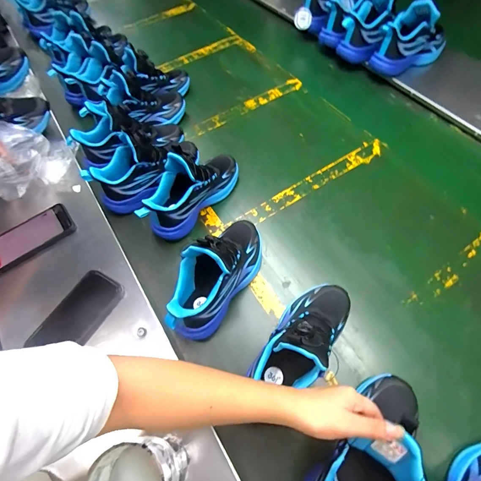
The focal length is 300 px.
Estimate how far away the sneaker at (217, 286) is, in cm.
48.1
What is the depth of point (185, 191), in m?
0.540
